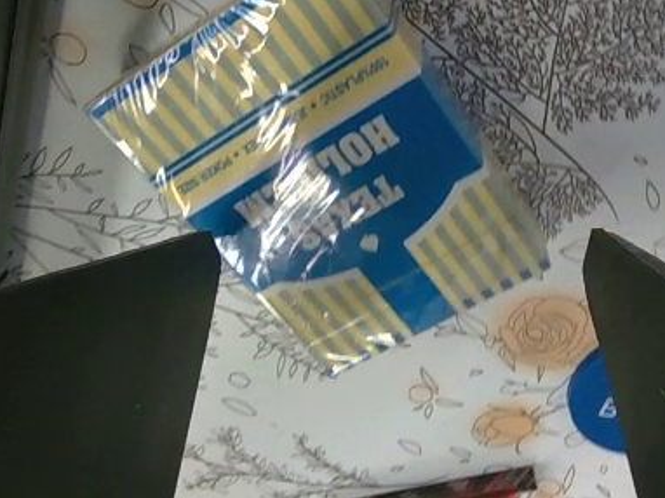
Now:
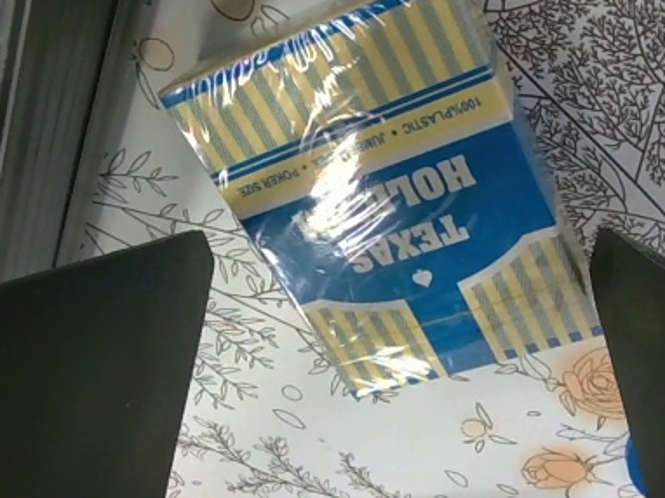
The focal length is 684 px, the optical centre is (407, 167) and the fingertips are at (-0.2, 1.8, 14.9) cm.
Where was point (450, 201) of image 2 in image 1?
[379, 162]
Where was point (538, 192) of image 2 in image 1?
[460, 138]
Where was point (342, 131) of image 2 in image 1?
[264, 113]
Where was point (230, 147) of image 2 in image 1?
[162, 147]
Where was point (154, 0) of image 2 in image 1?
out of view
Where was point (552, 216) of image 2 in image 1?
[479, 159]
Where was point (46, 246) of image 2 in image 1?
out of view
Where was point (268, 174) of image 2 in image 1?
[204, 168]
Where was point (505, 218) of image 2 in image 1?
[435, 169]
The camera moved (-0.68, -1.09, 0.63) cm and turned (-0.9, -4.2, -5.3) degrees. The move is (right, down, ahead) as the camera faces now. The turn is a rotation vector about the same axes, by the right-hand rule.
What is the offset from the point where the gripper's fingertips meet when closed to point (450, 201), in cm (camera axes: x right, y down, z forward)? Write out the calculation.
Same point in image 1: (379, 162)
Lens distortion: small
With the camera's turn undone = (379, 162) rotated by (0.9, 4.2, 5.3) degrees = (430, 151)
Parallax in y = 151 - 201 = -50 px
Pixels from centre = 151 - 167 = -16 px
Depth = (focal length · move down - pixels from centre · move ahead) / parallax = (684 · (-1.09) - (-16) · 0.63) / (-50) = (-745.56 - (-10.08)) / (-50) = -735.48 / (-50) = 14.7 cm
Right of the camera = (x - centre x) · depth / focal length = (450 - 407) · 14.7 / 684 = 0.9 cm
Down from the camera = (y - centre y) · depth / focal length = (201 - 167) · 14.7 / 684 = 0.7 cm
Offset = (right, down, depth) - fingertips = (0.9, 0.7, 14.7) - (-0.2, 1.8, 14.9) = (1.1, -1.1, -0.2) cm
Between the fingers? maybe
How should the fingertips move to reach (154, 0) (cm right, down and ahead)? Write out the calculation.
Same point in image 1: out of view, so can't triangulate
Estimated depth ≈ 15.1 cm
Right of the camera = (x - centre x) · depth / focal length = (154 - 407) · 15.1 / 684 = -5.6 cm
Down from the camera = (y - centre y) · depth / focal length = (0 - 167) · 15.1 / 684 = -3.7 cm
Offset = (right, down, depth) - fingertips = (-5.6, -3.7, 15.1) - (-0.2, 1.8, 14.9) = (-5.4, -5.5, 0.2) cm
Between the fingers? no
